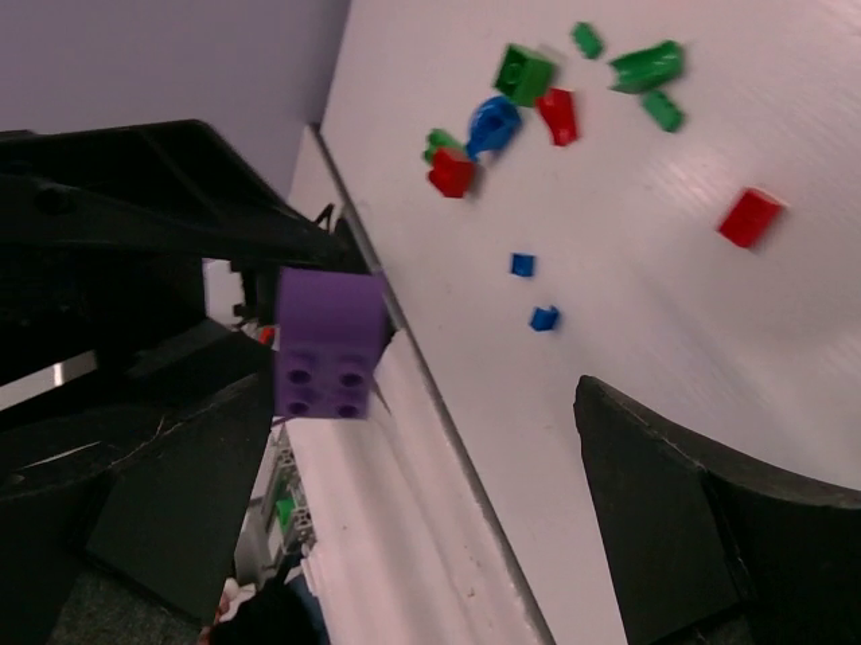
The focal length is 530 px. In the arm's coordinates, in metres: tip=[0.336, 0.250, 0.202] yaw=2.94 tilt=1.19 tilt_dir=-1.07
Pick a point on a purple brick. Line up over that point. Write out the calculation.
Purple brick: at (330, 312)
Going straight down, the gripper lands at: (774, 340)
Offset right in the picture ≈ -0.024 m
Offset up in the picture ≈ 0.020 m
Picture right, in the arm's axes = (cos(yaw), sin(yaw)) = (cos(2.94), sin(2.94)) = (-0.980, 0.200)
Picture up, in the arm's axes = (-sin(yaw), cos(yaw)) = (-0.200, -0.980)
Move = offset right * picture right + offset up * picture up = -0.024 * (-0.980, 0.200) + 0.020 * (-0.200, -0.980) = (0.020, -0.024) m
Goal = tip + move = (0.336, 0.250) + (0.020, -0.024) = (0.356, 0.226) m
Length of the move = sqrt(0.020^2 + (-0.024)^2) = 0.031 m
Lined up already (within 0.02 m)? 0.031 >= 0.02, so no
